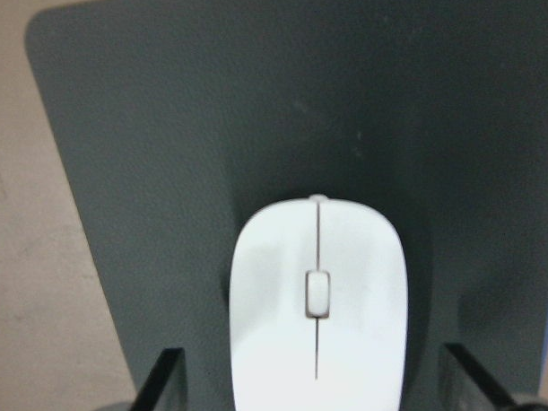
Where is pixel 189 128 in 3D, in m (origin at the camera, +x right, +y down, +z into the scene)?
(-0.028, -0.025, 0.137)

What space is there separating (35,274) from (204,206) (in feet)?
0.248

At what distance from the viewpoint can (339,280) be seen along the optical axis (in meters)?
0.132

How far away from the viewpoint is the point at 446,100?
0.127 m

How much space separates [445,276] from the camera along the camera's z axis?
0.486 feet

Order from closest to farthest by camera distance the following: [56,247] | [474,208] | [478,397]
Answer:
[478,397]
[474,208]
[56,247]

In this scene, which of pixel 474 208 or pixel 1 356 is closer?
pixel 474 208

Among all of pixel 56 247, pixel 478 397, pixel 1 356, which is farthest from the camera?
pixel 1 356

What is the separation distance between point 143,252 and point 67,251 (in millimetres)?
30

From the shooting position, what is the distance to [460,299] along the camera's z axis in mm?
151

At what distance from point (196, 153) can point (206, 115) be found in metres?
0.013

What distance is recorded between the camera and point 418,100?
12.8 centimetres

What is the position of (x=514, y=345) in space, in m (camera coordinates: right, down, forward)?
(0.091, 0.053, 0.156)

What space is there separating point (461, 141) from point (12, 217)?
16.0 centimetres

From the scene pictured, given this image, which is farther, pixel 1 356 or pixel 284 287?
pixel 1 356

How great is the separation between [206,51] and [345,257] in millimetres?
77

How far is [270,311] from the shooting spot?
13.6cm

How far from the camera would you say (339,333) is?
0.444 ft

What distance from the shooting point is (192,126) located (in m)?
0.137

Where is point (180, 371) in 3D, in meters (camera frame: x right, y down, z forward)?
(-0.031, 0.056, 0.140)

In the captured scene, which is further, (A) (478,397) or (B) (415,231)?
(B) (415,231)

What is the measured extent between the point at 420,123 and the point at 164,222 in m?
0.093

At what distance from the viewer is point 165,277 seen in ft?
0.520
